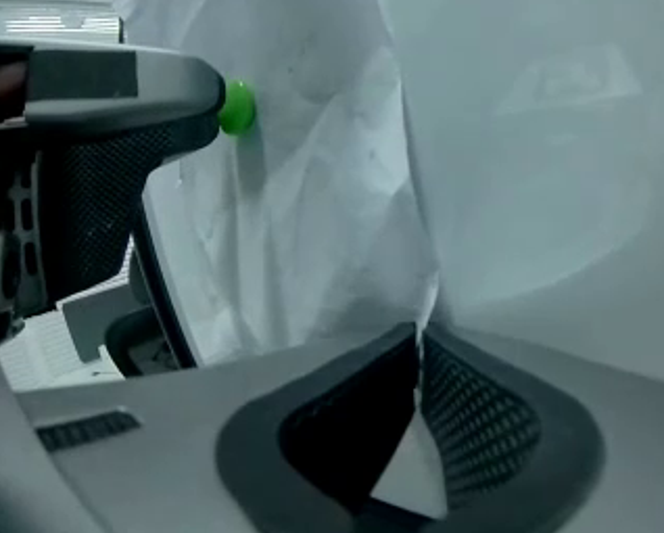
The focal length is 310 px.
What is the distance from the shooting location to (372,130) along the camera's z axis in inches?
3.92

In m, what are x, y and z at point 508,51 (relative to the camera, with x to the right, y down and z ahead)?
(0.044, -0.055, 0.060)

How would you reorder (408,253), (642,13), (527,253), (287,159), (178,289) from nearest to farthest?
1. (642,13)
2. (527,253)
3. (408,253)
4. (287,159)
5. (178,289)

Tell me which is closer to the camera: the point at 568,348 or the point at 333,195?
the point at 568,348

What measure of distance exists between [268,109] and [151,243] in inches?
12.53

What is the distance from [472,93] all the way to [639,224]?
2.27 inches

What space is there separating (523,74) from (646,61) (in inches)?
1.25

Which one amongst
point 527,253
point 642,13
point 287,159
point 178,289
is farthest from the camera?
point 178,289

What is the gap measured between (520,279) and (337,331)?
0.303ft

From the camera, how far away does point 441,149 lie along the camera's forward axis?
8.5 centimetres

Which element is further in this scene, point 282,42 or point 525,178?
point 282,42

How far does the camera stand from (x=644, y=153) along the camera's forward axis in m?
0.047

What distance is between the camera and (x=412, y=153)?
0.093m

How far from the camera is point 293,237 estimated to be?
15.0 centimetres

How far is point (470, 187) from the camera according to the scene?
0.273 ft

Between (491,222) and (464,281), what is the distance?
0.074 ft

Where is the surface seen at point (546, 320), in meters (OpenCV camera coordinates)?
(0.061, 0.020, 0.082)

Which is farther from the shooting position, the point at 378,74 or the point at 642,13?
the point at 378,74

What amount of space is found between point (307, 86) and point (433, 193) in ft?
0.224

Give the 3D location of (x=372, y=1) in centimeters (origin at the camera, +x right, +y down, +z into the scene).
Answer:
(0.9, -8.7, 8.1)

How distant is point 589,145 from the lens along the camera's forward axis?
0.055 m

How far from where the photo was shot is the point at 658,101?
0.039m

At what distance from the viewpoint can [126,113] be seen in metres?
0.101
